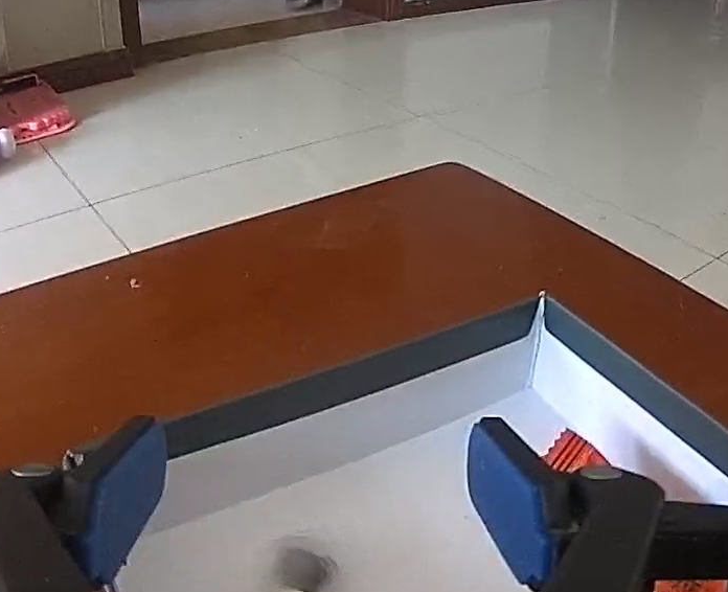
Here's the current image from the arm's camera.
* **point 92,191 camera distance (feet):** 4.7
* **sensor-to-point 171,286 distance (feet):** 1.4
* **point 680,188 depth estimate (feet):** 4.8
